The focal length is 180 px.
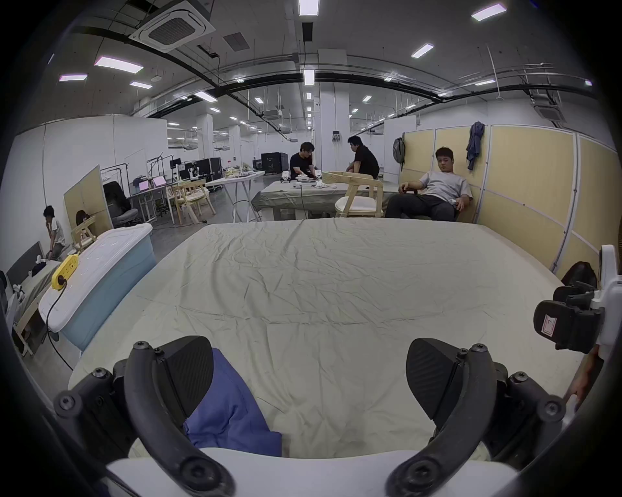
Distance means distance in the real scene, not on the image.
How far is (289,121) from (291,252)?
25.487ft

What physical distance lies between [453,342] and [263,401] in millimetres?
410

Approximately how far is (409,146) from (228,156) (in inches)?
266.62

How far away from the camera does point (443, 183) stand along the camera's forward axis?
4.657 ft

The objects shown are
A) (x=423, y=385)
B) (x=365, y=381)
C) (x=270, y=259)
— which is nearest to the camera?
(x=423, y=385)

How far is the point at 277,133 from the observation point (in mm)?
6537

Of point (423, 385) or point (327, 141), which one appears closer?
point (423, 385)

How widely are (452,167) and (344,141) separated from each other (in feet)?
16.559

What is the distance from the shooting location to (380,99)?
18.128ft

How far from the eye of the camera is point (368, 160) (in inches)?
107.94

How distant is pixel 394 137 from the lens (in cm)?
298.1

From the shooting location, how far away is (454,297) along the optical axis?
42.2 centimetres

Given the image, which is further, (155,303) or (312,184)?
(312,184)

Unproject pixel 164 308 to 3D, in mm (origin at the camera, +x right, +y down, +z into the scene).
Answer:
(-427, 173, 404)

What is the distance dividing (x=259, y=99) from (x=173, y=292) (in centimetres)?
827.1

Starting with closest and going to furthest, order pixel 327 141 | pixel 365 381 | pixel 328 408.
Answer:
pixel 328 408, pixel 365 381, pixel 327 141

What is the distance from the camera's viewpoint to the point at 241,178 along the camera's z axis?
1429 mm

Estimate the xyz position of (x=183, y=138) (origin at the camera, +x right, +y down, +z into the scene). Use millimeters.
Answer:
(-5076, -4381, 5270)

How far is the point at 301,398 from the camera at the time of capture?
0.246m

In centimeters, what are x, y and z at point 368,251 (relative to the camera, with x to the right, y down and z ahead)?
(21.7, 1.0, 68.1)

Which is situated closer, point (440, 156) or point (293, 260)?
point (293, 260)

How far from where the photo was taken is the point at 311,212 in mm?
2002

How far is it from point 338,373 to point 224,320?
288 millimetres
